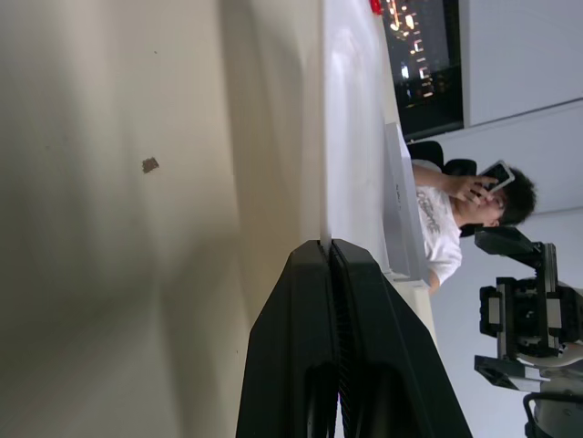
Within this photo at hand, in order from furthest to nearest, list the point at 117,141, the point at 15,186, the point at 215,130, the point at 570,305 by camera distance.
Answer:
the point at 570,305 → the point at 215,130 → the point at 117,141 → the point at 15,186

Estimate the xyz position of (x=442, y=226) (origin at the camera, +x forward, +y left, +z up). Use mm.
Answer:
(1126, -475, -20)

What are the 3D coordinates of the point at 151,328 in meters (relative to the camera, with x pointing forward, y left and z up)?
(0.090, 0.036, -0.028)

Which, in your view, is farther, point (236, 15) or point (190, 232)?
point (236, 15)

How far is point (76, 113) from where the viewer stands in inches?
3.20

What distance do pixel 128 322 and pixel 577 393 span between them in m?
0.380

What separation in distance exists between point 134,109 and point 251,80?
3.08 inches

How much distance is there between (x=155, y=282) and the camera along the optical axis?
0.094 meters

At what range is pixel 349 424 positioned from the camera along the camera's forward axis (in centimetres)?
6.6

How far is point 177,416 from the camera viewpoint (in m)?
0.090

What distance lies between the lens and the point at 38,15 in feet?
0.253

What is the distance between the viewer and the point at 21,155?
0.230 feet

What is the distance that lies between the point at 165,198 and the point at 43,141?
3.4cm

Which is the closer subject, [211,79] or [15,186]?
[15,186]

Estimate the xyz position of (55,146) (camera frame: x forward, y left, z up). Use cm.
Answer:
(7.6, 5.1, 1.6)

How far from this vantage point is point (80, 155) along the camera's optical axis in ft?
0.266

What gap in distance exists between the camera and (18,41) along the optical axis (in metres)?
0.073

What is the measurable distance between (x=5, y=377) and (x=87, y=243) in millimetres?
29

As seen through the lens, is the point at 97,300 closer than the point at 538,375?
Yes

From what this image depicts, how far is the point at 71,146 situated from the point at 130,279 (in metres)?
0.034

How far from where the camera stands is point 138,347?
3.40 inches

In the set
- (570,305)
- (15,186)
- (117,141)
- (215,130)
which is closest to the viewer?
(15,186)
